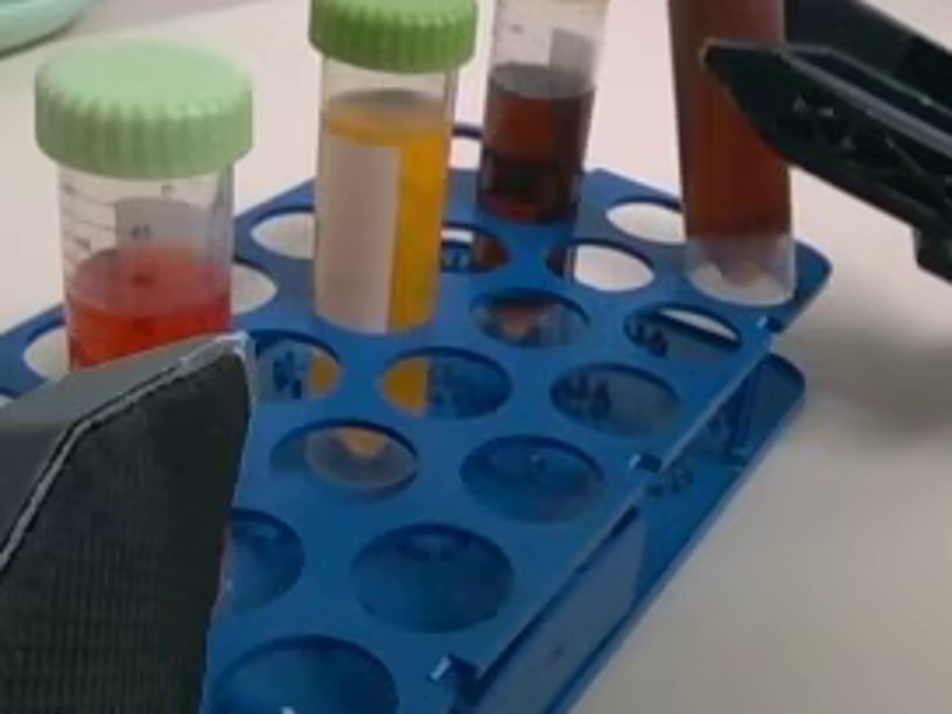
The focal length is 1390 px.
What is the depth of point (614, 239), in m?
0.353
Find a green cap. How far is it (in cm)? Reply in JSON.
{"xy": [124, 110], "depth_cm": 22.0}
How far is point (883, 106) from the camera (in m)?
0.326
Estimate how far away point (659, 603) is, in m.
0.296
